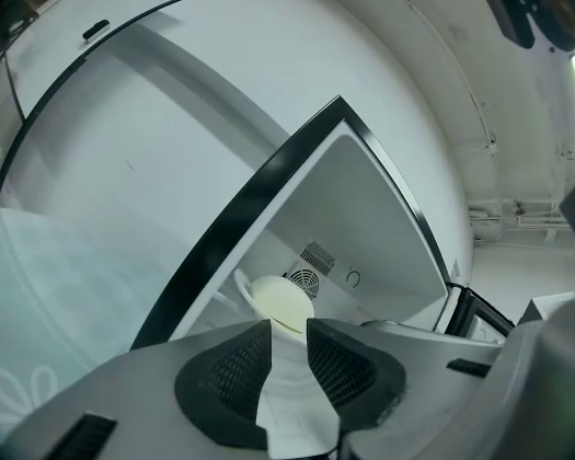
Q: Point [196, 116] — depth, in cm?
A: ~60.9 cm
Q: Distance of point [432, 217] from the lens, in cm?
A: ~103.8 cm
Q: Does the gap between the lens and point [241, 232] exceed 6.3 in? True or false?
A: false
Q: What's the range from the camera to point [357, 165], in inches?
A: ~6.3 in
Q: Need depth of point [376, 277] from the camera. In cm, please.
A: ~37.3 cm
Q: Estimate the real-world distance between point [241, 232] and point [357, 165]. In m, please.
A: ~0.136 m
